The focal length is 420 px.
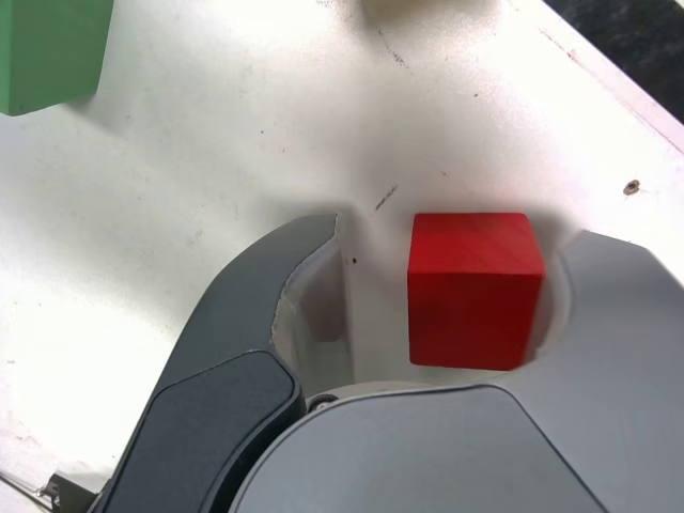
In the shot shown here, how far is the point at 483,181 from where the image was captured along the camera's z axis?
146 millimetres

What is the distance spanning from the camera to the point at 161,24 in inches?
5.45

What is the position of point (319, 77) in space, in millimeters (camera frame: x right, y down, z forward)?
(-7, -60, 138)

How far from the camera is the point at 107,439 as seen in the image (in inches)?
11.80

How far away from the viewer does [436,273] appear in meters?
0.117

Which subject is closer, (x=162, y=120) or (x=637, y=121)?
(x=637, y=121)

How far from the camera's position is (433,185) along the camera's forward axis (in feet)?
0.495

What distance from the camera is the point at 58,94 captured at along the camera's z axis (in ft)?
0.452

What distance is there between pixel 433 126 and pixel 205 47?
81 millimetres

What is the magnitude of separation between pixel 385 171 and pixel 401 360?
95 mm

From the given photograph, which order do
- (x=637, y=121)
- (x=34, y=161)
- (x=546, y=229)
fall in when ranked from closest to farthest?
(x=637, y=121), (x=546, y=229), (x=34, y=161)

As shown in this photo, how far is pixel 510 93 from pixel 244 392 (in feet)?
0.388

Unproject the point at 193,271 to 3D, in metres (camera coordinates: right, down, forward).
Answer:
(-0.068, 0.007, 0.196)

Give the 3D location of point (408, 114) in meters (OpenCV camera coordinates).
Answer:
(0.023, -0.048, 0.139)

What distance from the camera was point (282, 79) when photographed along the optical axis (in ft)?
0.462

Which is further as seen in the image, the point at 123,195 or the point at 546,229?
the point at 123,195

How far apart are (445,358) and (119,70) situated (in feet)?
0.500

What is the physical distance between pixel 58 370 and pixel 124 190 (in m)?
0.158

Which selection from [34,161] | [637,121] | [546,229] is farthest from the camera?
[34,161]

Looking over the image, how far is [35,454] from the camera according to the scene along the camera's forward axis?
33.5 centimetres

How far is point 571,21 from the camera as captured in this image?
0.117 m

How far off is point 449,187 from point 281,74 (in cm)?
7.0
